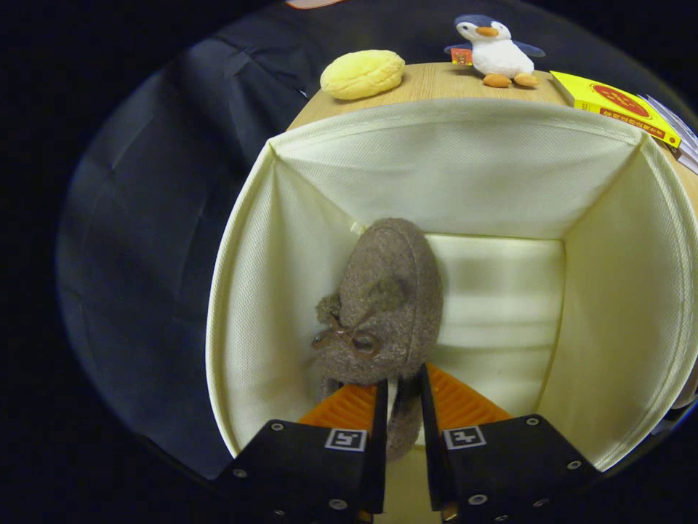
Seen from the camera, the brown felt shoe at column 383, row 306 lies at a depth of 13.3 cm.
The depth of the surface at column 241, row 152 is 70.3 cm.
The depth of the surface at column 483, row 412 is 7.0 cm.
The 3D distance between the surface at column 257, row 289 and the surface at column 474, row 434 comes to 12.9 cm.
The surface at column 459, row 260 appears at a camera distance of 19.9 cm.
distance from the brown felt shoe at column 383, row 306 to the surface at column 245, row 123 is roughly 86.9 cm
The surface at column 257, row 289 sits 12.8 cm from the camera.
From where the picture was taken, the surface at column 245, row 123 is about 63.8 cm away.
